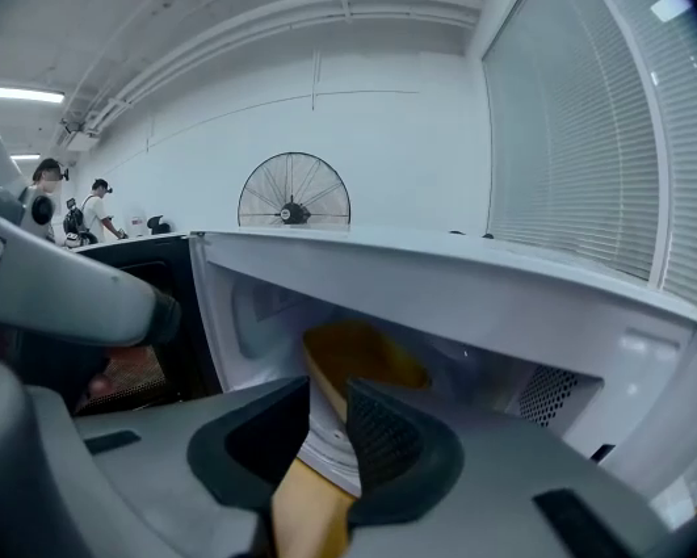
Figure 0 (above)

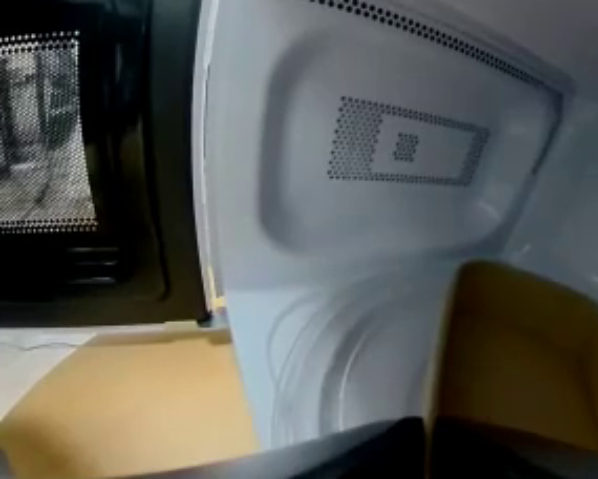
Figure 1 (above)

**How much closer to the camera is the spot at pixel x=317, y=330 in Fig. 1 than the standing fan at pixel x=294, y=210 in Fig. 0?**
1030mm

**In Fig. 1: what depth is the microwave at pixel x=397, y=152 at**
About 218mm

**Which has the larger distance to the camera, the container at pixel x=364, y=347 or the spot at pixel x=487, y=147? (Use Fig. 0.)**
The spot at pixel x=487, y=147

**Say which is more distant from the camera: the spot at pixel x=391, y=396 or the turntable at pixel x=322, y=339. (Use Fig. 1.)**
The turntable at pixel x=322, y=339

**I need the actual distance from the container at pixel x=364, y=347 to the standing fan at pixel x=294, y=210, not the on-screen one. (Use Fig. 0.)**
About 1140mm

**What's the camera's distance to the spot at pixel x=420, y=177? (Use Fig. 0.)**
About 1328mm

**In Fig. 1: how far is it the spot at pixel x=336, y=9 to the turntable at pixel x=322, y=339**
About 167mm

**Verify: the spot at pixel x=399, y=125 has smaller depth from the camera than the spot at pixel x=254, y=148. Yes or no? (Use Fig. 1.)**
No

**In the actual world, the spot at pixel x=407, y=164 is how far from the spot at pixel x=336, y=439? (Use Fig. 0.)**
About 1594mm

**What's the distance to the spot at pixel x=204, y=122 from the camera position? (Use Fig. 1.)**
About 158mm

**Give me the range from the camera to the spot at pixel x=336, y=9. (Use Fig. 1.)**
About 131mm

